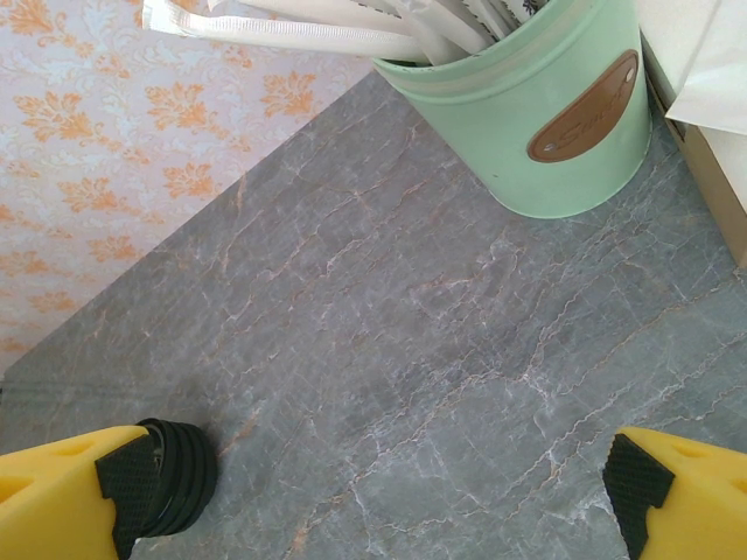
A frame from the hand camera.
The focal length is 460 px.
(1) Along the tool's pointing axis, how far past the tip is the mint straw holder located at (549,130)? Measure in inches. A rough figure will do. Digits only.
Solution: 5
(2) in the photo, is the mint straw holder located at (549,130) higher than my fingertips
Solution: yes
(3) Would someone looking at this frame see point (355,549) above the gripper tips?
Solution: no
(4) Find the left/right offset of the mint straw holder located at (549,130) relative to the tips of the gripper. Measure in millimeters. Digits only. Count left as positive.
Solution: -75
